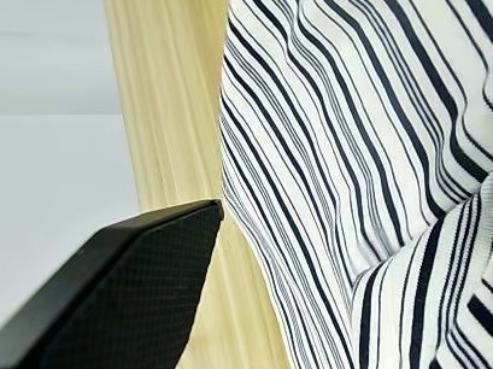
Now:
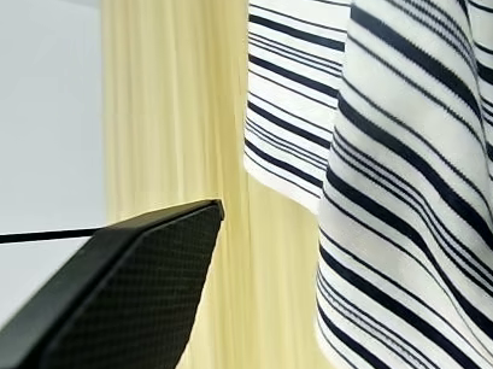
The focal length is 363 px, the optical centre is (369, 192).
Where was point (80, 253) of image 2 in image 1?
on the gripper
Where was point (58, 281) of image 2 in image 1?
on the gripper
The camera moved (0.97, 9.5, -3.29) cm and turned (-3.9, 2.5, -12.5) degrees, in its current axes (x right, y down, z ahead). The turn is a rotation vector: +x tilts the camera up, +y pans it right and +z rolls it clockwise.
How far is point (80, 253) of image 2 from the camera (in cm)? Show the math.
Match in image 1: it moves with the camera, so can't triangulate
Depth: about 6.2 cm
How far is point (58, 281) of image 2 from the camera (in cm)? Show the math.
Match in image 1: it moves with the camera, so can't triangulate
Depth: about 5.7 cm
